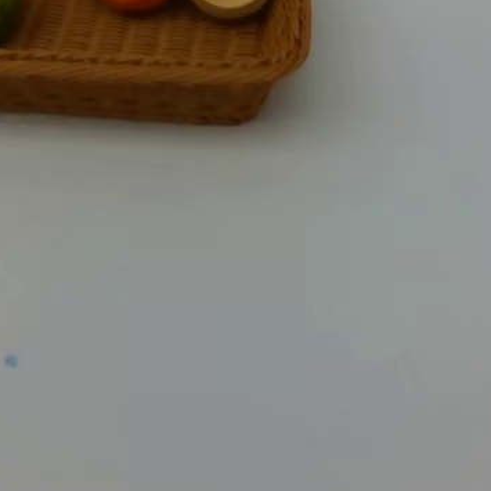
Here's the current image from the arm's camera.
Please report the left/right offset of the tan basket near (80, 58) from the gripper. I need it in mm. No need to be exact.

83 mm to the left

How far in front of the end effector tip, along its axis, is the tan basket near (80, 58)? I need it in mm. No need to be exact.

386 mm

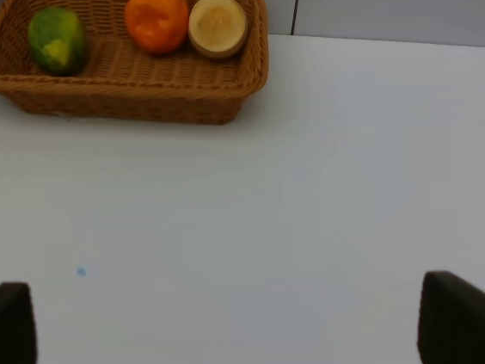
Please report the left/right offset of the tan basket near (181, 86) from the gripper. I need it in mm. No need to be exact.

29 mm to the left

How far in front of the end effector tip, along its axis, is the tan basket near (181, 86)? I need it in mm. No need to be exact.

381 mm

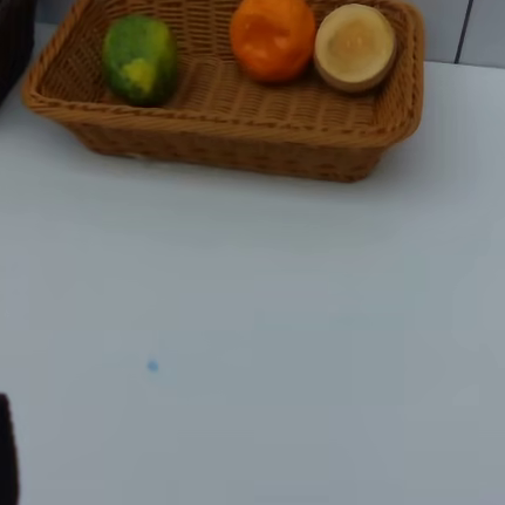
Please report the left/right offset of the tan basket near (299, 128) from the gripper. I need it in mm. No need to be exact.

28 mm to the right

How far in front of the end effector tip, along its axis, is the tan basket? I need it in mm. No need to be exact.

382 mm

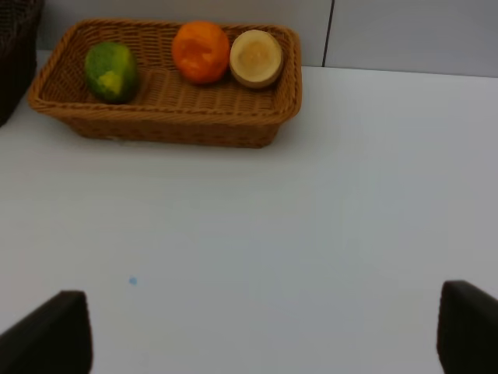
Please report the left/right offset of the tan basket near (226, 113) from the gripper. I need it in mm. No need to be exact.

27 mm to the left

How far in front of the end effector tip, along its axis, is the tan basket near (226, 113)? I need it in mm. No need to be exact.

383 mm

